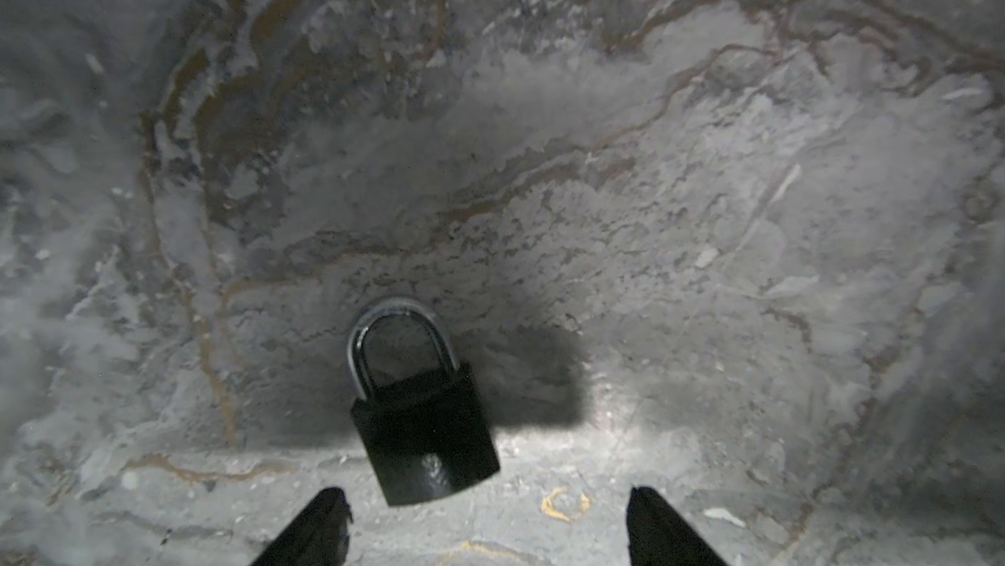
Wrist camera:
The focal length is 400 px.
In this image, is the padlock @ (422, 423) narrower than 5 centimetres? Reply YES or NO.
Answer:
YES
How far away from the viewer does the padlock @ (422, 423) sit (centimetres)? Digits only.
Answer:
9.8
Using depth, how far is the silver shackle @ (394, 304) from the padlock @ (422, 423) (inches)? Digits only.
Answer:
1.1
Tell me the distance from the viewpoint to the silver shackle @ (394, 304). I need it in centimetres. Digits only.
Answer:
10.4
